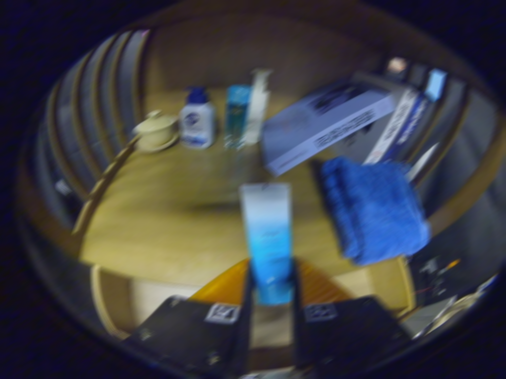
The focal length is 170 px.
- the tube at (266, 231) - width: 0.03 meters.
